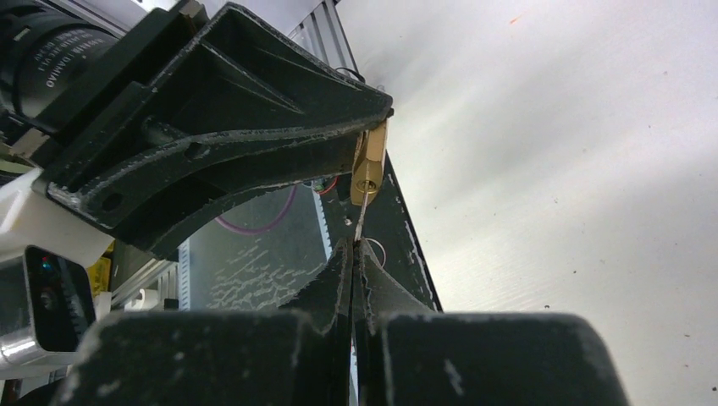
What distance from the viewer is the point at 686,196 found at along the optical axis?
11.05 inches

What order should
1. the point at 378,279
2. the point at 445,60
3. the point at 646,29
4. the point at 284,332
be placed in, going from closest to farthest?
the point at 284,332, the point at 378,279, the point at 646,29, the point at 445,60

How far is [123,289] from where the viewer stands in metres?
0.863

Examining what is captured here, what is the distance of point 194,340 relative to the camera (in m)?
0.033

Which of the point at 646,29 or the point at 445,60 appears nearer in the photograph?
the point at 646,29

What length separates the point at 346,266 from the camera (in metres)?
0.108

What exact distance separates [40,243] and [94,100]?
62mm

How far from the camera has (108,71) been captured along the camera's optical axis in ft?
0.438

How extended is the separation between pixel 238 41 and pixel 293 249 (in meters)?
0.404

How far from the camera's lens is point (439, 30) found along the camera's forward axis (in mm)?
482

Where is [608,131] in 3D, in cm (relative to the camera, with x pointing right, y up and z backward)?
(22.6, 6.5, -32.6)

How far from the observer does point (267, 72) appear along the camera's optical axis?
0.163 meters

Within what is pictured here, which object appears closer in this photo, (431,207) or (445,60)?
(431,207)

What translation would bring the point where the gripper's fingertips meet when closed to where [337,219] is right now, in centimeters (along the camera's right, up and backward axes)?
(-2.5, -0.4, -34.6)

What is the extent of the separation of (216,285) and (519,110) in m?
0.543

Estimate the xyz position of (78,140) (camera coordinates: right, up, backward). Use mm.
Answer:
(-96, 22, -125)

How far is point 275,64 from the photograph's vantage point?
0.533ft

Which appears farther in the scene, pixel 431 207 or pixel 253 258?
pixel 253 258

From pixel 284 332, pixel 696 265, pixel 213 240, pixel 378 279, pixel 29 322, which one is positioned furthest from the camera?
pixel 213 240

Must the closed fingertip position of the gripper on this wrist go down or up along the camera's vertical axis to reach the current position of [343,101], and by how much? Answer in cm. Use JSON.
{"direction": "up", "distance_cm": 6.2}

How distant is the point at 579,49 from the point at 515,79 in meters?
0.063

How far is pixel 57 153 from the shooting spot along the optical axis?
0.123m

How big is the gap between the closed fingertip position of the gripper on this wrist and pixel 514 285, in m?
0.249

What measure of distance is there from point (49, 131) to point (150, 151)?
0.101ft

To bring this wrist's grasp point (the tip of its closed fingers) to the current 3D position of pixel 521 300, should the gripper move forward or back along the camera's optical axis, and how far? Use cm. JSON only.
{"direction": "forward", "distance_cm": 18.4}

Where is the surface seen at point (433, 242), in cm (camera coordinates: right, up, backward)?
(8.4, -4.2, -40.5)

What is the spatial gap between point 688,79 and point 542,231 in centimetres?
16.9
